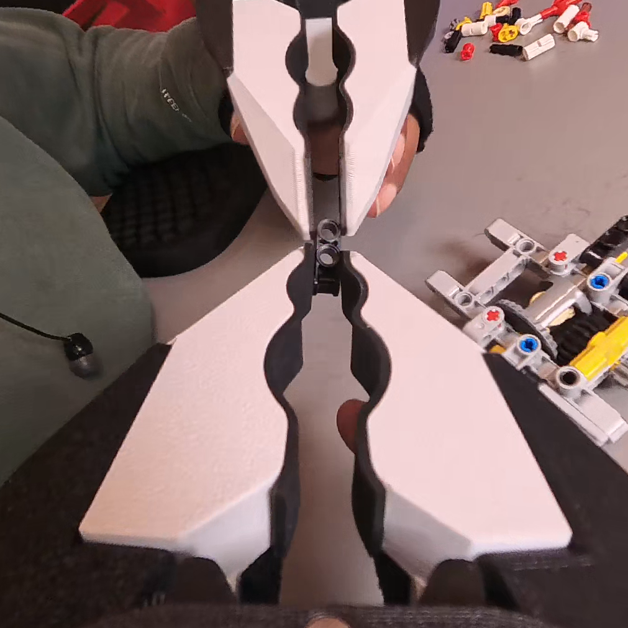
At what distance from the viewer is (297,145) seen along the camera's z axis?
0.15m

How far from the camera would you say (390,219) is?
10.69 inches

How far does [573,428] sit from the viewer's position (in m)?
0.08

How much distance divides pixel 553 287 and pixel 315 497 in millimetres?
119

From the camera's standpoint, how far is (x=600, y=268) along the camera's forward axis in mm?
165

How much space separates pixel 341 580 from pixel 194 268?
0.729ft

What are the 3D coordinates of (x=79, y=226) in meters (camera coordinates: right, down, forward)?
(-0.133, -0.050, 0.287)

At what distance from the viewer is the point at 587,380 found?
0.502 feet

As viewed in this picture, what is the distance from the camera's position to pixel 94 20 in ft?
2.74

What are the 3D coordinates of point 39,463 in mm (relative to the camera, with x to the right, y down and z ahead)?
(-40, 21, 75)

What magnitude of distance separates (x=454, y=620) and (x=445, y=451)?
2.6cm

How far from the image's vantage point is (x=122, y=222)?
0.40m

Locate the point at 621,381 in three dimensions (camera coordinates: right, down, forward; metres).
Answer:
(0.099, 0.021, 0.158)

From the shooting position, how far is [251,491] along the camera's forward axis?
0.229 feet

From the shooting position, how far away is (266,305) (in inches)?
4.23
